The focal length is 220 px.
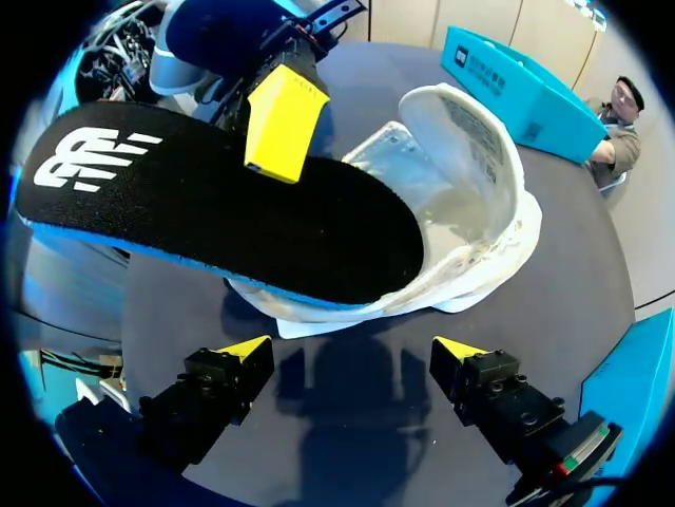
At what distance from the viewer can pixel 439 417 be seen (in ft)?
0.51

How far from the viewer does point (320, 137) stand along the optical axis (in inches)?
10.62

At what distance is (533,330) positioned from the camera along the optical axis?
177mm

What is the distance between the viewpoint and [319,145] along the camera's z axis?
0.26m

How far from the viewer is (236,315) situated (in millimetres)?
189

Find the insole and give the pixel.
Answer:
(211, 222)

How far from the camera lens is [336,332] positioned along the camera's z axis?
18.5 cm

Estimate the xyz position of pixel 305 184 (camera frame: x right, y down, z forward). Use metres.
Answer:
(-0.019, -0.031, 0.086)

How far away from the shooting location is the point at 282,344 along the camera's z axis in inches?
7.12

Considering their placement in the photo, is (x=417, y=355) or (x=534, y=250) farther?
(x=534, y=250)

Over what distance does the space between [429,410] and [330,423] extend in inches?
3.50

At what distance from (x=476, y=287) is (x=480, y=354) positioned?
0.283 feet

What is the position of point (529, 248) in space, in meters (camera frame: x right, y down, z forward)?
(0.156, -0.010, 0.149)

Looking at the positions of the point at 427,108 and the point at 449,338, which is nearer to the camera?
the point at 427,108

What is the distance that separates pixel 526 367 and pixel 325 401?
21.1 centimetres

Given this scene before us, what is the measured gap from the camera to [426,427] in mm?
151

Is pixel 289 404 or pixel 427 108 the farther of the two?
pixel 289 404

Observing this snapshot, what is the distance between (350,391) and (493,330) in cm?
14.8
